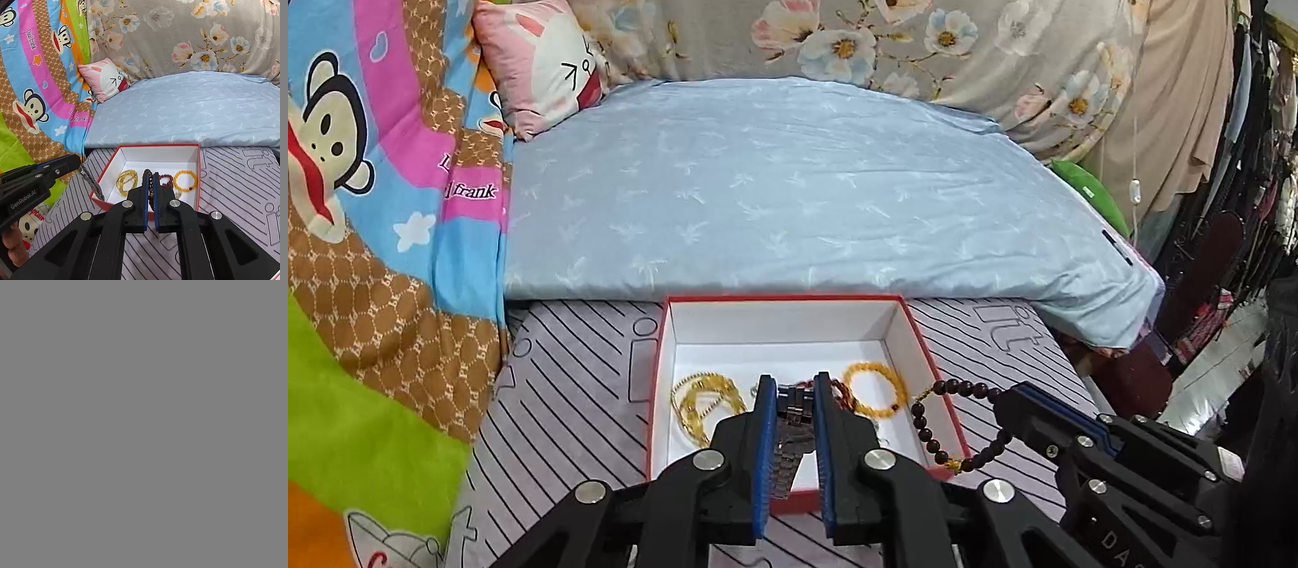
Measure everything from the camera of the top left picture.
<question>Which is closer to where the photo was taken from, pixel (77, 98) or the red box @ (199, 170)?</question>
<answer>Pretty sure it's the red box @ (199, 170).</answer>
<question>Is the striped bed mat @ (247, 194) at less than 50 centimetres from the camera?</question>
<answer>yes</answer>
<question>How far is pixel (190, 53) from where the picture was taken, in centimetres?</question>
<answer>Close to 82.0 centimetres.</answer>
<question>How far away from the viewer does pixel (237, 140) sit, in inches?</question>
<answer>I'd say 12.7 inches.</answer>
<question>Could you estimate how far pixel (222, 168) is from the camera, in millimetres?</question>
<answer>That's 295 millimetres.</answer>
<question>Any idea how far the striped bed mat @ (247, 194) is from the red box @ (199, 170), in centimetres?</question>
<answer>Roughly 14.2 centimetres.</answer>
